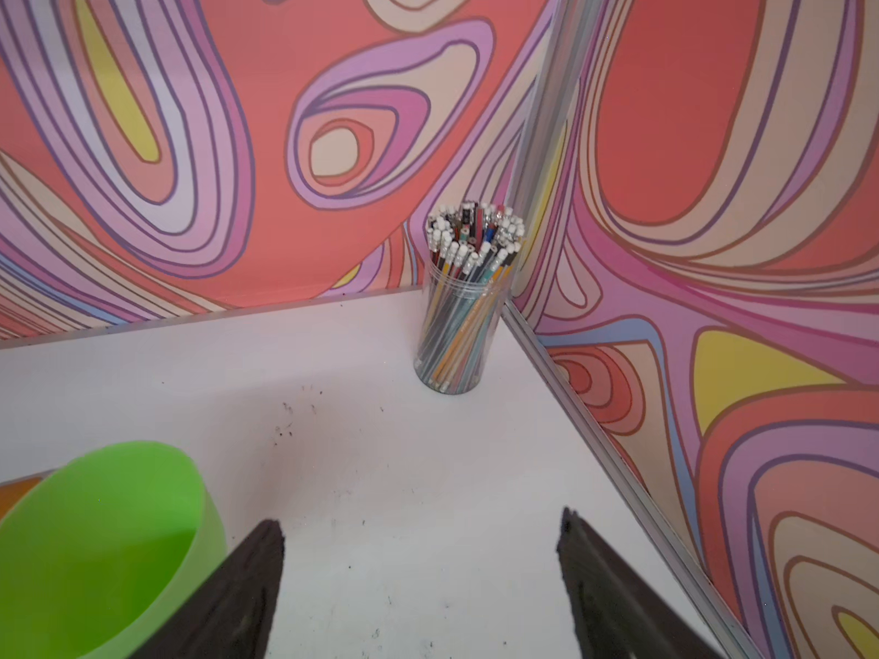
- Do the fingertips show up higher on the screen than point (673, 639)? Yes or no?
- Yes
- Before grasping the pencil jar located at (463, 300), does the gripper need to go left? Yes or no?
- No
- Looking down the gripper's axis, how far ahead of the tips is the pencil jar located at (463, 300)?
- 25.8 cm
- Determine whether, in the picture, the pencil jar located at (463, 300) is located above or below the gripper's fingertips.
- Above
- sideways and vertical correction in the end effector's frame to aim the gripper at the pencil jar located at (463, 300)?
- 4.9 cm to the right; 4.6 cm down
